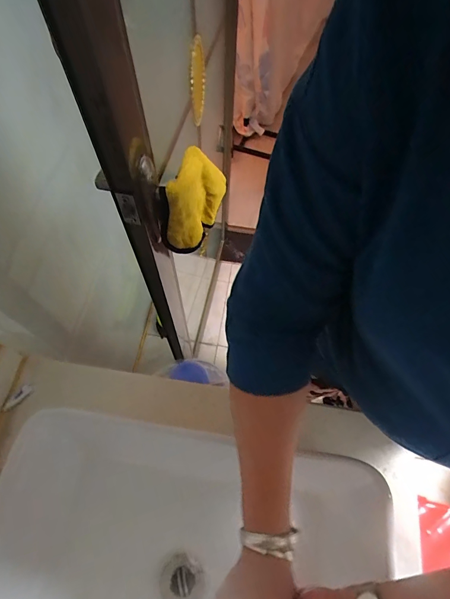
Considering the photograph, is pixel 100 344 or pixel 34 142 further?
pixel 100 344

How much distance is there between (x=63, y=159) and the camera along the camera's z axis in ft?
2.097

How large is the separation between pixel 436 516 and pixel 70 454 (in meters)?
0.717

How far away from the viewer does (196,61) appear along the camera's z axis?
1.771 ft

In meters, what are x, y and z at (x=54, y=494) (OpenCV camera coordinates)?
(-0.214, 0.245, 0.441)

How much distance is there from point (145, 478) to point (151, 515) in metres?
0.045

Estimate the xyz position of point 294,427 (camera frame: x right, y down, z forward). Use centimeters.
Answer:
(7.4, 13.7, 37.7)

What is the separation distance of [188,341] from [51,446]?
0.814m

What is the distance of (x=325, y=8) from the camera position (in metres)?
1.386

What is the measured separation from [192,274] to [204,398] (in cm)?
78.0

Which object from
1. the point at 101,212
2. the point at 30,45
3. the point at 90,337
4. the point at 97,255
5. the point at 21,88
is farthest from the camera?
the point at 90,337

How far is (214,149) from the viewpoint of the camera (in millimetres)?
1279

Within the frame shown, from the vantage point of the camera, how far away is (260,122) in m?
1.422

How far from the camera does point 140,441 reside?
48.9 centimetres

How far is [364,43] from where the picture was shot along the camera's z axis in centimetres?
19.1

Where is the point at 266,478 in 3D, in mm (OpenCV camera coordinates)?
(43, 185, 364)

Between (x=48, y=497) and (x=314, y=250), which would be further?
(x=48, y=497)

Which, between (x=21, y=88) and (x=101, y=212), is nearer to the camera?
(x=21, y=88)

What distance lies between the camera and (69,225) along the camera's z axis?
0.831m

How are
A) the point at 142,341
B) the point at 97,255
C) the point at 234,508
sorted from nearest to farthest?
the point at 234,508 < the point at 97,255 < the point at 142,341

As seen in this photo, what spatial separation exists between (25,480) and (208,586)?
0.263 m

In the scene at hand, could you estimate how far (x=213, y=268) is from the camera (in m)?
1.342

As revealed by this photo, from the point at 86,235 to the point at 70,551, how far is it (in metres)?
0.685
